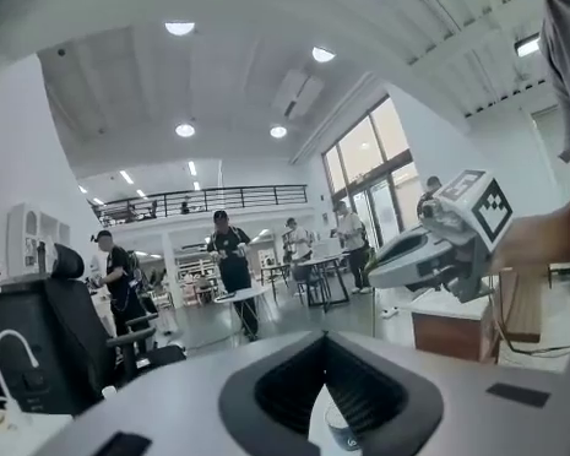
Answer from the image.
Estimate how far from the lens the spot at 349,179 is. (Unit: m) Round it. Answer in JSON. -> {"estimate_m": 5.7}
Measure how far the spot at 184,156 and the spot at 304,189 are from each other. (Unit: m) Round it. Answer in JSON. -> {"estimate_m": 4.5}
The spot at 443,229 from the spot at 349,179, distance? (Unit: m) Round it. Answer in JSON. -> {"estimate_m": 6.0}
Say how far the spot at 231,323 is from the spot at 437,258. (Unit: m) Round it. Answer in JSON. -> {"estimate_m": 3.4}
I want to know how far the spot at 184,156 is from the camera. (Unit: m) Round it. Answer in JSON. -> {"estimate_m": 6.0}
From where this photo was taken, how far away is the spot at 335,258? (Unit: m) Round it. Answer in JSON. -> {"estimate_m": 2.5}
In this picture, how far from the camera is the spot at 231,323? (Unit: m) Round it. Answer in JSON. -> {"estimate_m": 3.0}
